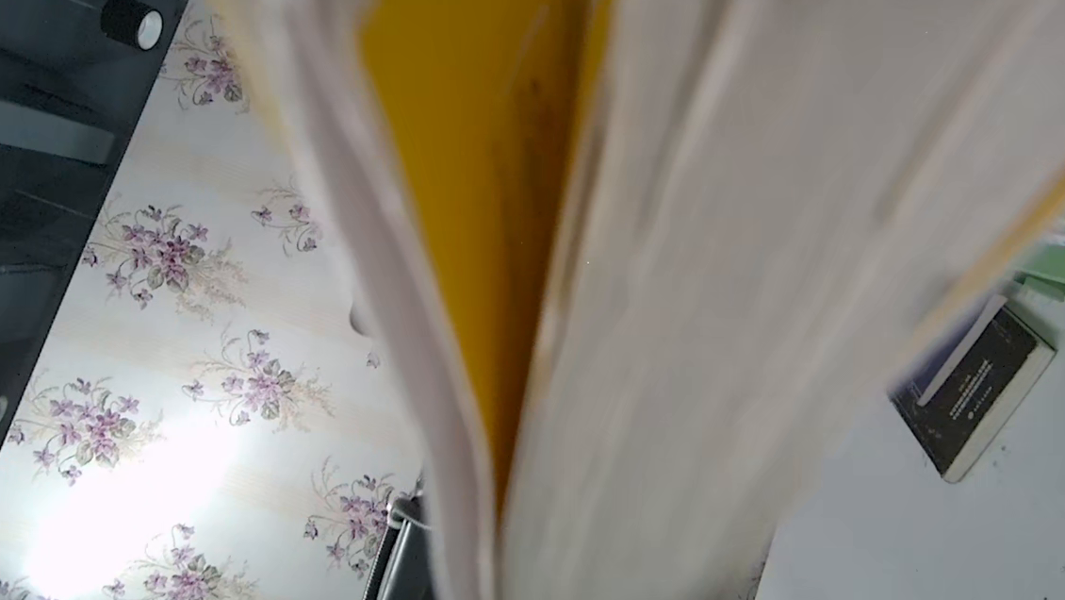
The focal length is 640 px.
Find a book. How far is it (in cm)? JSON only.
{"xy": [957, 399], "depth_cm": 60.9}
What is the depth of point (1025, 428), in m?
0.535
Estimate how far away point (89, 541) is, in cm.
76.3
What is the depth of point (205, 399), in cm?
79.7
